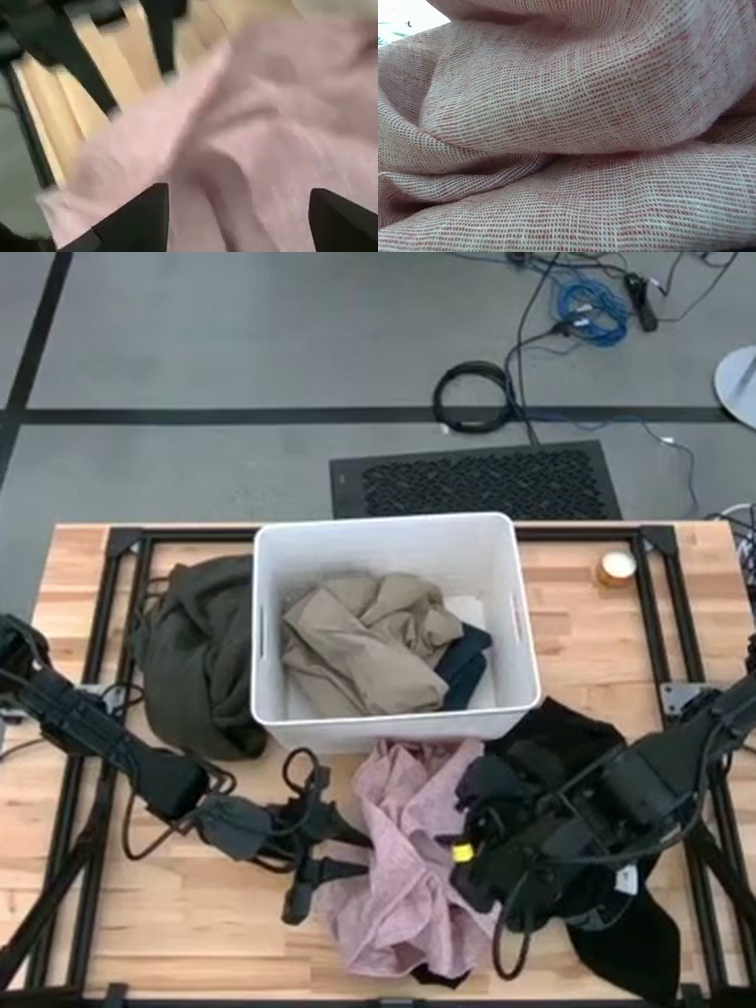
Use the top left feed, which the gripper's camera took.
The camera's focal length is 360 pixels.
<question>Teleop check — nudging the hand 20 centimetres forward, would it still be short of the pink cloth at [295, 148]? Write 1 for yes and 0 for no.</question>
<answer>0</answer>
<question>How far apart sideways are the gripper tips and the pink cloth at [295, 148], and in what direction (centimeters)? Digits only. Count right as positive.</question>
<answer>3.8</answer>
